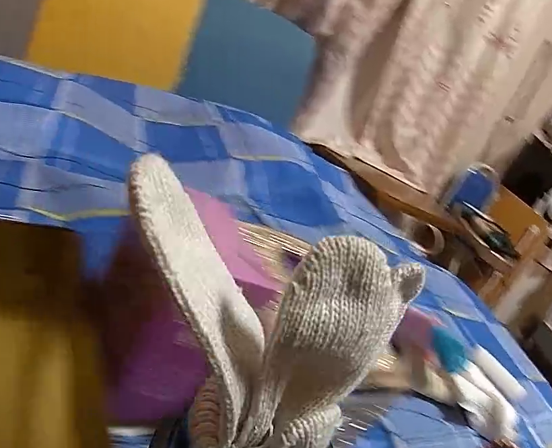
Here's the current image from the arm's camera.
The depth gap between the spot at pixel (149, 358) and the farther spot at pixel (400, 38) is 110.8 cm.
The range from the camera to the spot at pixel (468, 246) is 186.5 cm.
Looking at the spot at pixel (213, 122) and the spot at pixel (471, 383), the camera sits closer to the spot at pixel (471, 383).
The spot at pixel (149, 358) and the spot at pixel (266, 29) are 108.6 cm apart.
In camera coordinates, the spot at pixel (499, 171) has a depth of 226.7 cm.
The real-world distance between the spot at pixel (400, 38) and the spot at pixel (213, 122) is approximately 83.0 cm.
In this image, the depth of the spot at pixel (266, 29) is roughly 108.3 cm.
